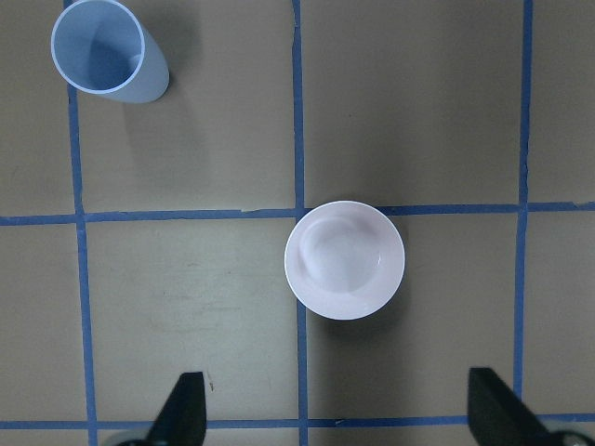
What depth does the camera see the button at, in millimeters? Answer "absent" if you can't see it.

absent

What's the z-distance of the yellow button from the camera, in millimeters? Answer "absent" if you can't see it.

absent

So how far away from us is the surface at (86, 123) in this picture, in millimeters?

462 millimetres

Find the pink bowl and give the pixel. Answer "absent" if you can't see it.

(344, 261)

